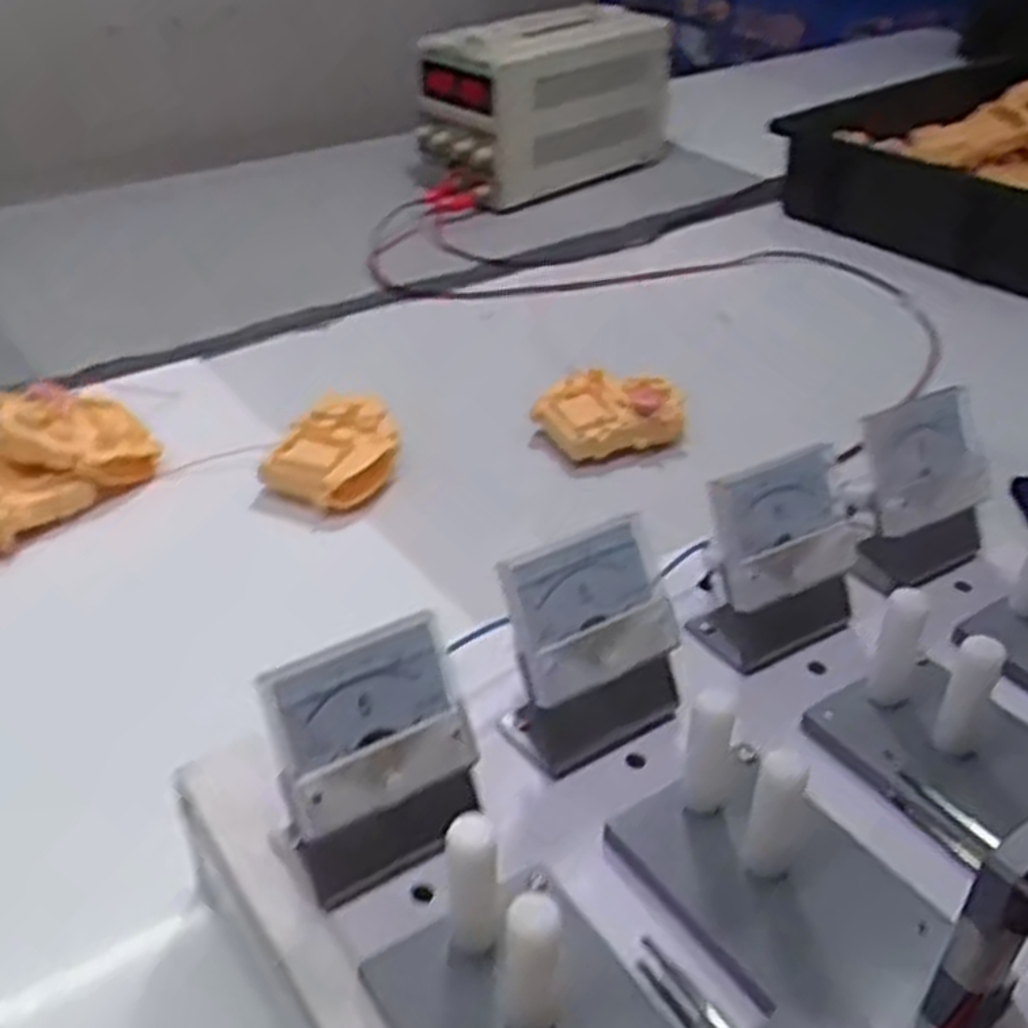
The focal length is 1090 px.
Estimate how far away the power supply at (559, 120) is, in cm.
122.7
